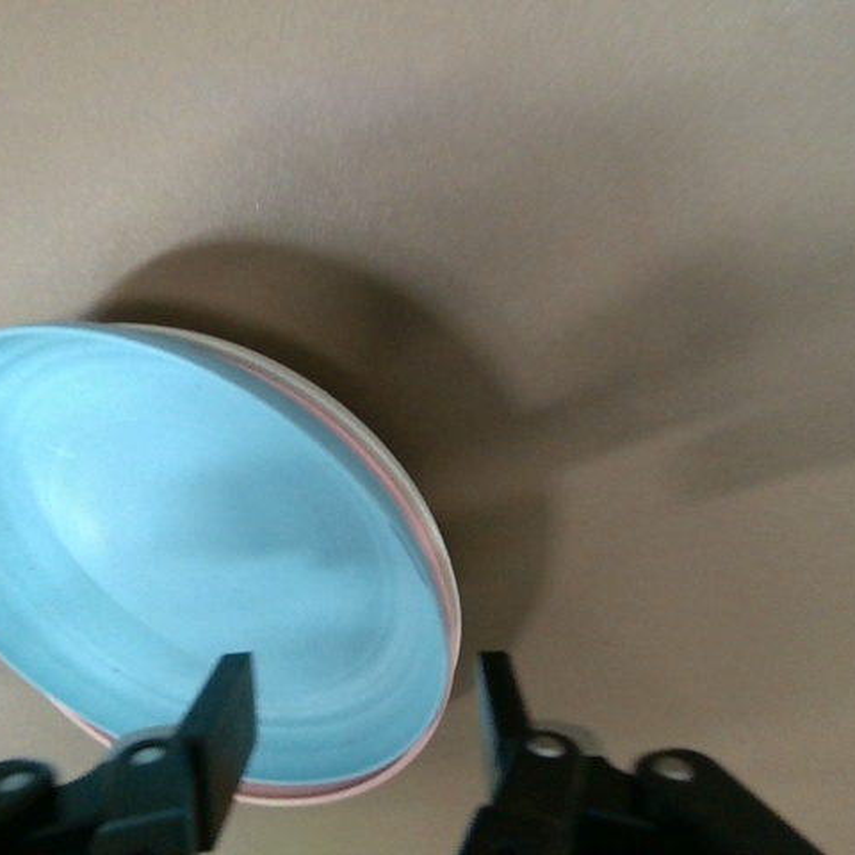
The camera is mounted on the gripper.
the blue plate @ (157, 535) forward offset from the gripper tips along the gripper's axis: 8.2 centimeters
TCP lateral offset to the blue plate @ (157, 535): left: 7.9 centimeters
